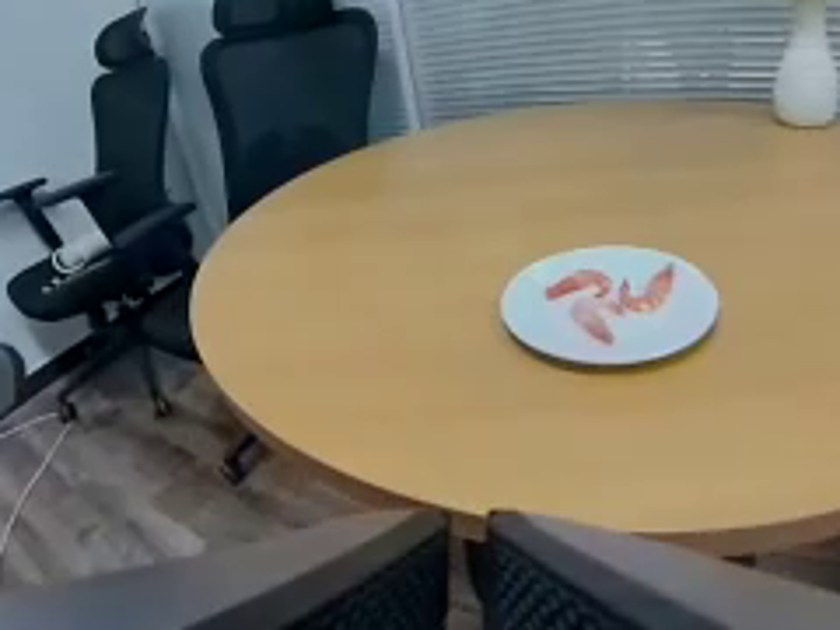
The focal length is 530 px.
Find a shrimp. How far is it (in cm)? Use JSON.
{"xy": [582, 278], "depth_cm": 40.2}
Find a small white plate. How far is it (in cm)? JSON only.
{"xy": [614, 355], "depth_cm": 31.2}
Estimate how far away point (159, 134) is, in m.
1.47
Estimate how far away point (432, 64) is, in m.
1.24
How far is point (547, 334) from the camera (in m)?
0.34
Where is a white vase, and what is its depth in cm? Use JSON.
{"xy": [806, 82], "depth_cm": 68.8}
